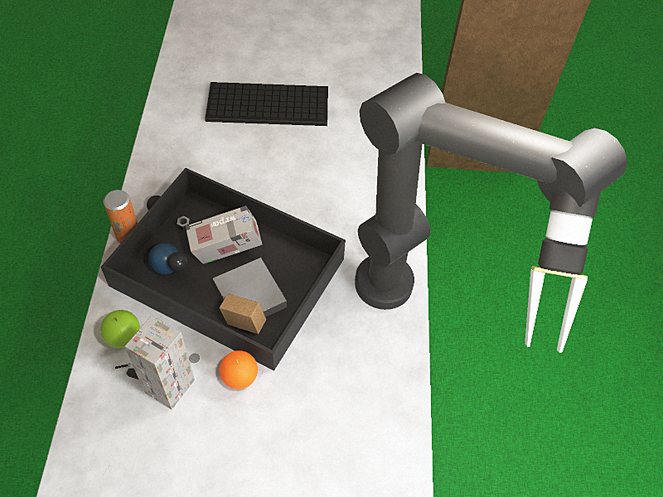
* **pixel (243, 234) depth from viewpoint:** 4.8 feet
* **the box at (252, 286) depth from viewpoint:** 4.9 feet
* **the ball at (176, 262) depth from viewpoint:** 4.8 feet
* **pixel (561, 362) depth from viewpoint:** 7.9 feet
